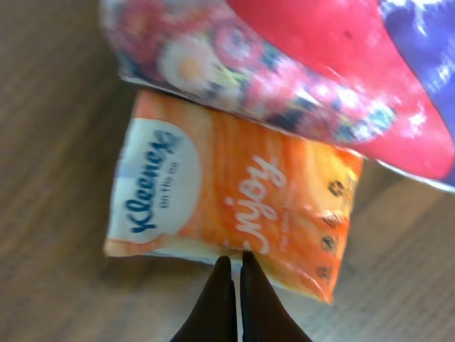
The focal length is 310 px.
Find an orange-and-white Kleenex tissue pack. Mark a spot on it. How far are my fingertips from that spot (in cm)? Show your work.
Where the fingertips would meet: at (227, 282), depth: about 9.5 cm
Orange-and-white Kleenex tissue pack: at (229, 186), depth: about 9.2 cm
Forward = object depth - fingertip depth = 9.2 - 9.5 = -0.3 cm
Right of the fingertips: about 0.1 cm
Down from the fingertips: about -3.0 cm
Distance = sqrt(forward^2 + right^2 + down^2) = sqrt((-0.3)^2 + 0.1^2 + (-3.0)^2) = 3.0 cm
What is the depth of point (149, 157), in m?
0.090
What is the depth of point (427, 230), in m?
0.122
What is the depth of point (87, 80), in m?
0.119
